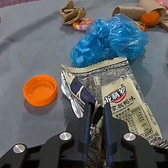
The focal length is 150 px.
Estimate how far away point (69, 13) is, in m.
0.266
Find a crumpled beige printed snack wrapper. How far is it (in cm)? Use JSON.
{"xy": [121, 101], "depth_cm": 12.0}
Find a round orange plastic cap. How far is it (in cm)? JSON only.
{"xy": [40, 90], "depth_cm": 16.7}
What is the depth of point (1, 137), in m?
0.121
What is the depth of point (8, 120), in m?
0.136
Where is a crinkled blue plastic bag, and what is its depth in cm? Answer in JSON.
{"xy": [109, 41], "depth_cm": 17.5}
